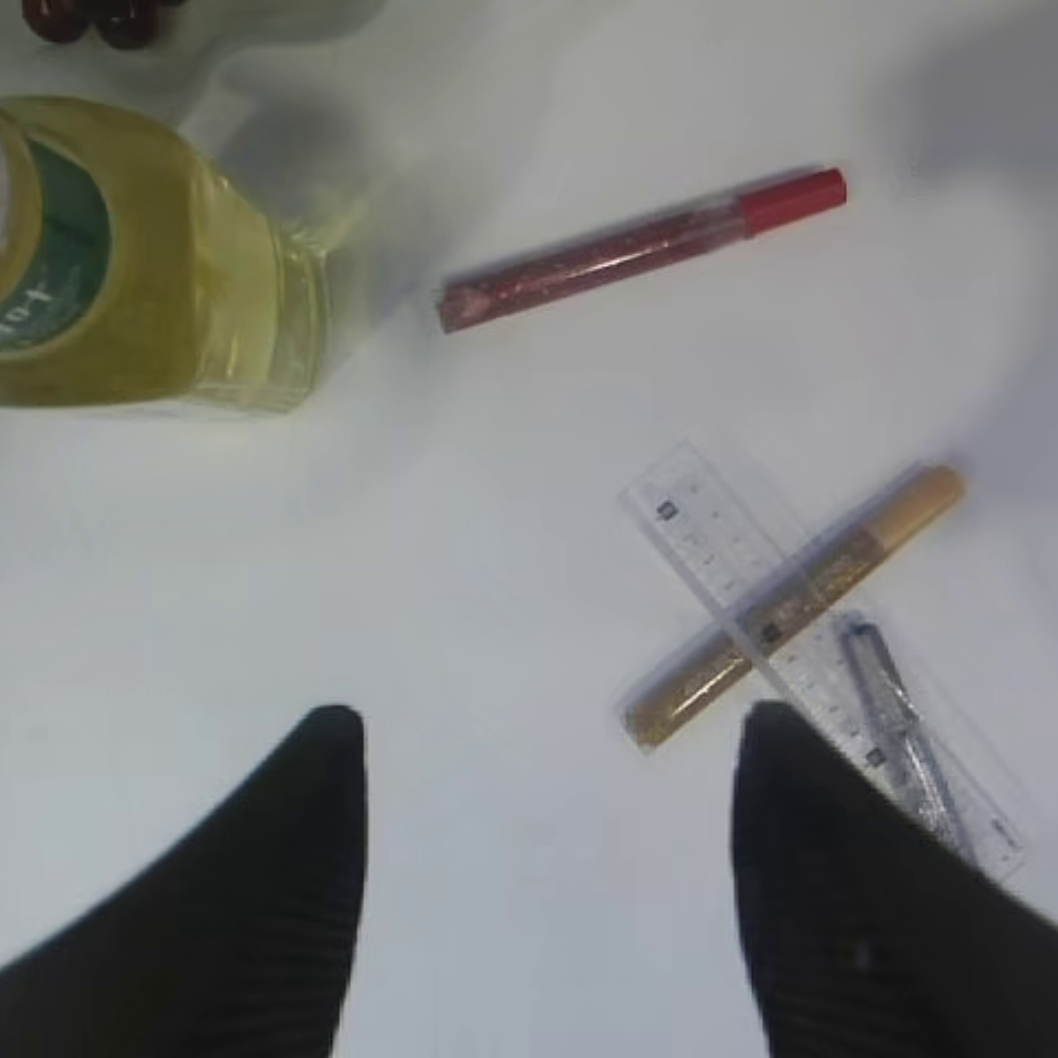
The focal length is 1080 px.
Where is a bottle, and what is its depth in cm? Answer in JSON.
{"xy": [54, 252], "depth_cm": 17.7}
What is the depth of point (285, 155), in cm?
34.2
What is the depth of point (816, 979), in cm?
9.2
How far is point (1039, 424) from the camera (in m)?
0.347
